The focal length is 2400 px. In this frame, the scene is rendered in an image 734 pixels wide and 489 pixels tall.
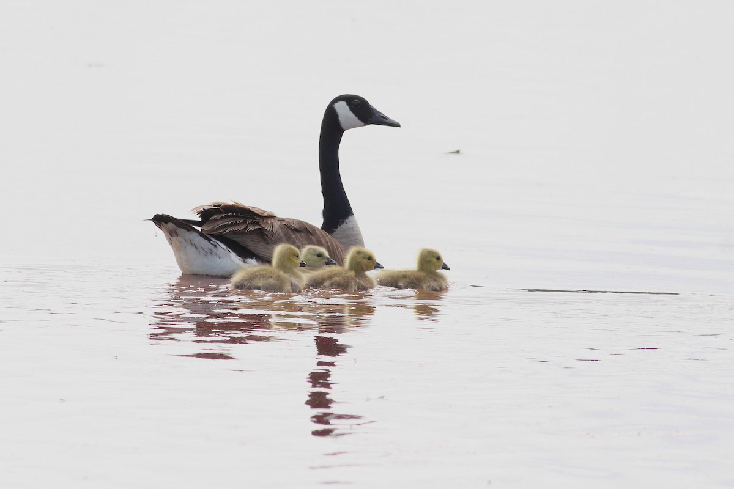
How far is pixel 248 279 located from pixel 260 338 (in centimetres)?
444

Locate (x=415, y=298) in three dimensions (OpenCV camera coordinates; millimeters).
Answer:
(379, 428, 18953)

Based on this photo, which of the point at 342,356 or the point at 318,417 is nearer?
the point at 318,417

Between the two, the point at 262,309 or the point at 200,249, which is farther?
the point at 200,249

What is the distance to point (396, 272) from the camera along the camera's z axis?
20.3 meters

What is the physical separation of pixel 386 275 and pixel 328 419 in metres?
9.45

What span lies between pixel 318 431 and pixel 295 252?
9312 mm

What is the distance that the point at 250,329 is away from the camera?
1517 cm

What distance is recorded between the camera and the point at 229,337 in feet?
47.5

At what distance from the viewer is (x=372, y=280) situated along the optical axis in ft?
65.7

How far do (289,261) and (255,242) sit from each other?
141cm

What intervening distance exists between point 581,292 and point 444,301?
5.70ft

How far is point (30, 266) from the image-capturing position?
19.9m

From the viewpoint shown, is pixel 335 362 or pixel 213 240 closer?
pixel 335 362

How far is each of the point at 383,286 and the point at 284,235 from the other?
1.25m

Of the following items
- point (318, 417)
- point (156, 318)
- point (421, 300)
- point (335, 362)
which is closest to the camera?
point (318, 417)

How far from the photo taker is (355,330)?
15.5 metres

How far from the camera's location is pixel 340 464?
32.1ft

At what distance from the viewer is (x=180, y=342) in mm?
14039

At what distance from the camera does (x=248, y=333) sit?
14.9 meters

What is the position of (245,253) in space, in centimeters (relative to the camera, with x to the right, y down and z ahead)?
(-107, 8, 2114)

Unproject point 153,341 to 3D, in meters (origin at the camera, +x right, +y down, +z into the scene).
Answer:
(-1.25, 0.57, 14.03)

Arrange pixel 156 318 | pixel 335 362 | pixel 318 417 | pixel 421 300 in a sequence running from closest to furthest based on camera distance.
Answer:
pixel 318 417 → pixel 335 362 → pixel 156 318 → pixel 421 300
